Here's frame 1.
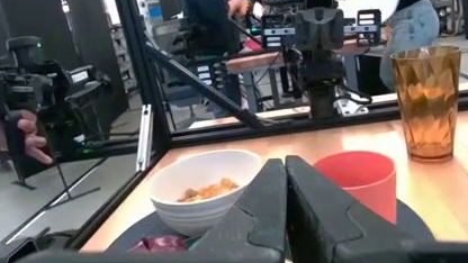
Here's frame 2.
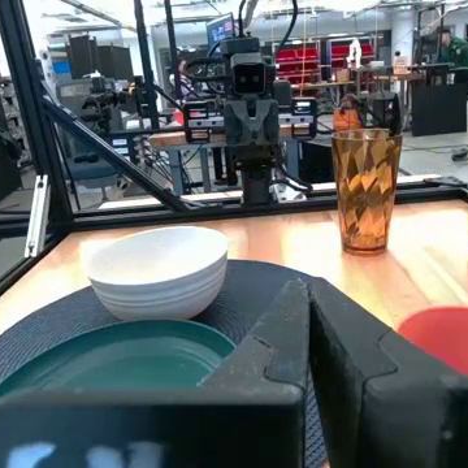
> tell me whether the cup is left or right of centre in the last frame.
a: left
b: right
b: right
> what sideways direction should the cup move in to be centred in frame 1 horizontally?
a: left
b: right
a: left
